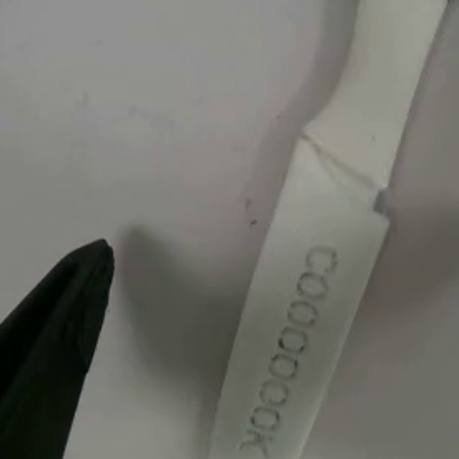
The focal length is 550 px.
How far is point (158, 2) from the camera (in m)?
0.127
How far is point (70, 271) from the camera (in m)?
0.107
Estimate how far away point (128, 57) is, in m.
0.129
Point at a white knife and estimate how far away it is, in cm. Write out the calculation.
Location: (326, 230)
Endpoints: (266, 241), (367, 274)
Span in the image = sqrt((367 - 266)**2 + (274 - 241)**2) = 106 px
True span ~ 2.6 cm
Depth = focal length * true span / span in the image = 550 * 2.6 / 106 = 13.5 cm
